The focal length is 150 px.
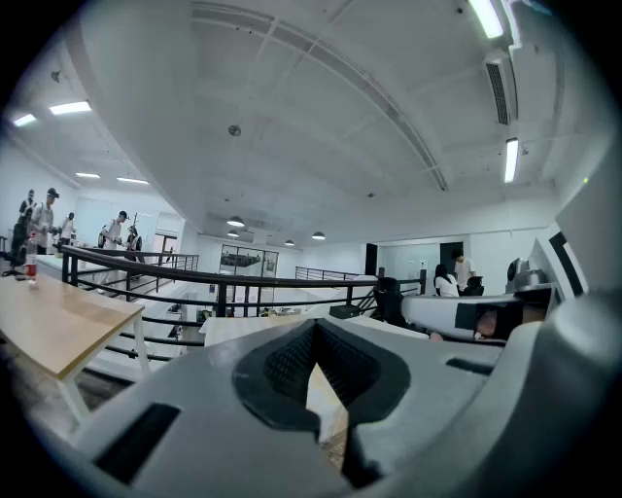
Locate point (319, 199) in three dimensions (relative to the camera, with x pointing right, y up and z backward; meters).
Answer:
(0.238, 1.667, -4.993)

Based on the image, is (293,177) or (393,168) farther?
(293,177)

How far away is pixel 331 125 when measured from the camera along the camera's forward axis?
229.3 cm

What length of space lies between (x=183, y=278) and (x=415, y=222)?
5113mm

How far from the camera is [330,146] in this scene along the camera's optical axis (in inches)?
109.90

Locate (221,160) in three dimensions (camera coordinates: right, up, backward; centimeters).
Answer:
(-236.6, 224.4, -312.7)

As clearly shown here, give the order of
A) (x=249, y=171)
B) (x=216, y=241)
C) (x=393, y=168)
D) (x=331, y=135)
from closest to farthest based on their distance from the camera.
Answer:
1. (x=331, y=135)
2. (x=393, y=168)
3. (x=249, y=171)
4. (x=216, y=241)

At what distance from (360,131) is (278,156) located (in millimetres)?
1897

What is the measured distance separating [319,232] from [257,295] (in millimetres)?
4771

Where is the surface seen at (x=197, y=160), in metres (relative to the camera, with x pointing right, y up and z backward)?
(-3.024, 2.286, -2.961)

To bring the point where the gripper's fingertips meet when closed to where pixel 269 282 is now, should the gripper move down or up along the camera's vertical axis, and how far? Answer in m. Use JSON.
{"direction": "down", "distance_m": 0.256}

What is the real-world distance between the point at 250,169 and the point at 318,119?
2282mm

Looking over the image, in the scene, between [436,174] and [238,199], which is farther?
[238,199]

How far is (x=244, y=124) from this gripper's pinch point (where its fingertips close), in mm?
3480

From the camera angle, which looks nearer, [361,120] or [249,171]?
[361,120]

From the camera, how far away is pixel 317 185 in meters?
4.20

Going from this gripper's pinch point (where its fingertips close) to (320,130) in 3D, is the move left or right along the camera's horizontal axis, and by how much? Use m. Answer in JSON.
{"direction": "right", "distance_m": 0.143}

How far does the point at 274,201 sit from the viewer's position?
5.20m

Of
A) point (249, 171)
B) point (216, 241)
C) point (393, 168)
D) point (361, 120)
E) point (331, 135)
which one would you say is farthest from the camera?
point (216, 241)

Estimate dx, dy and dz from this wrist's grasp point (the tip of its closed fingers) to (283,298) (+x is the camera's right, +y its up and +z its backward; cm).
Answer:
(-163.9, -278.8, -778.3)

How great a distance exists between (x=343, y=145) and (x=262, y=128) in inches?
66.52

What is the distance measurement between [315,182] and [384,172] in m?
1.92

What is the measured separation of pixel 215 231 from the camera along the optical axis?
614.4 centimetres

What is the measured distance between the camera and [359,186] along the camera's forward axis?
13.342 ft

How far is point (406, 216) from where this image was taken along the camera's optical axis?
160.41 inches

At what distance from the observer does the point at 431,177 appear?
2.94 m

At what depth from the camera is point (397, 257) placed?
5.65 meters
